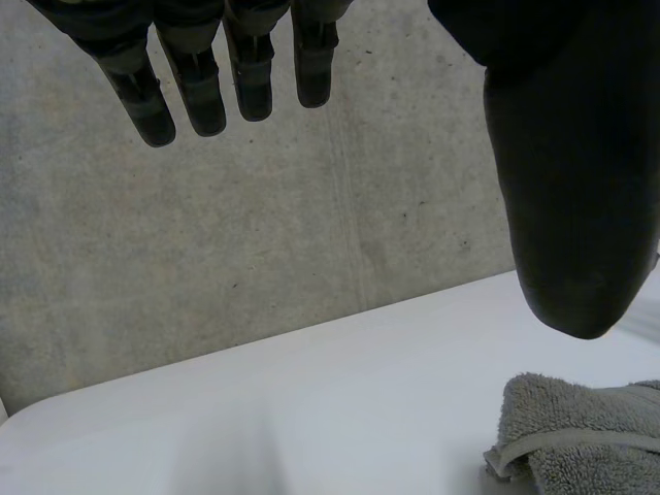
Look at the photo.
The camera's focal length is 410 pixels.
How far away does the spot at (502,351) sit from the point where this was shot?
0.500 m or so.
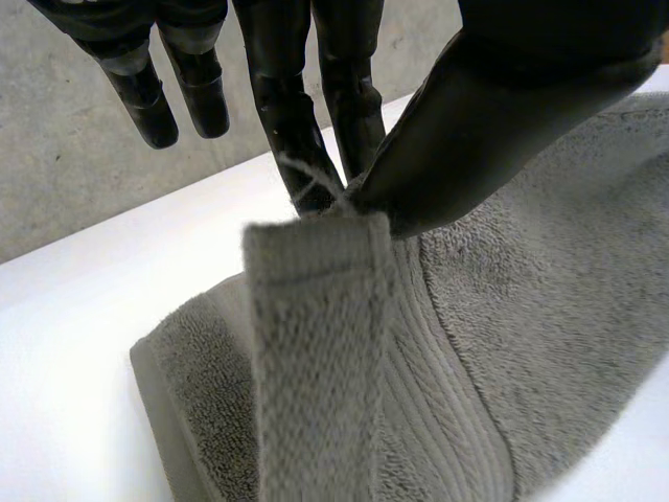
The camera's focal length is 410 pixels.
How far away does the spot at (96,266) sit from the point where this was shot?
0.460 m or so.
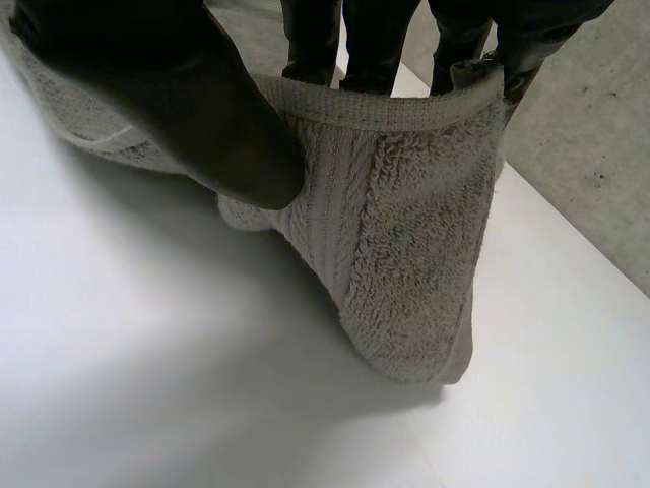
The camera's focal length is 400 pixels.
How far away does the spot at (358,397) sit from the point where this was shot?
0.232 m or so.
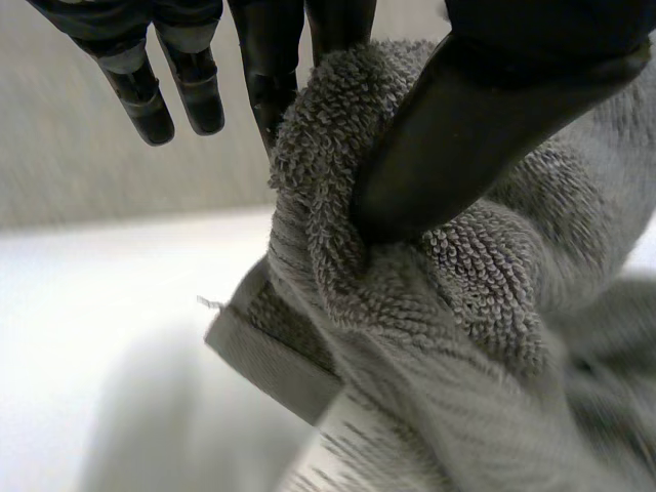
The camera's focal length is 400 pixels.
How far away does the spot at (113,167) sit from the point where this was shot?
0.614 m or so.
